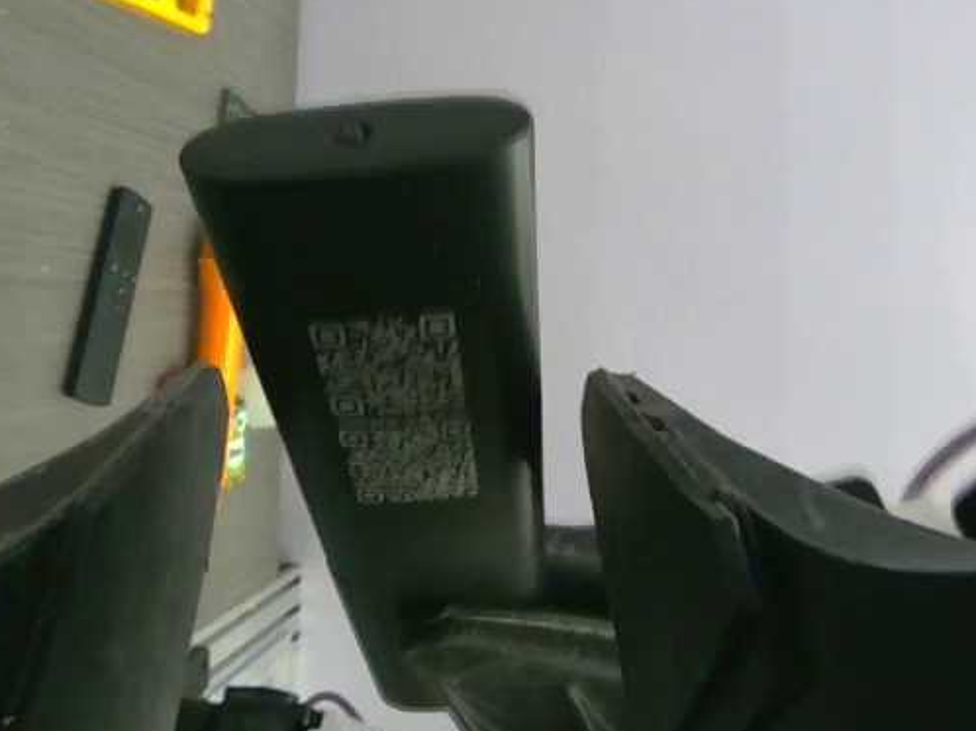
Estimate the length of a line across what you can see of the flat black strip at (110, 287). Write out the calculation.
Actual size ≈ 15.1 cm
Opposite edges: (85, 402), (132, 189)
Size in the image = √((132 - 85)² + (402 - 189)²) = 218 px
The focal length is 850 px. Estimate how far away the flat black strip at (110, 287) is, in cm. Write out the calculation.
Distance = focal length · actual size / size in the image = 850 · 15.1 / 218 = 58.9 cm
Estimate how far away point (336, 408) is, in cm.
12.3
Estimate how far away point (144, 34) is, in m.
0.63
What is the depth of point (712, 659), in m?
0.09
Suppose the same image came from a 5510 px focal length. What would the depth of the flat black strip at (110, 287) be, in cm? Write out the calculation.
Distance = focal length · actual size / size in the image = 5510 · 15.1 / 218 = 381.7 cm
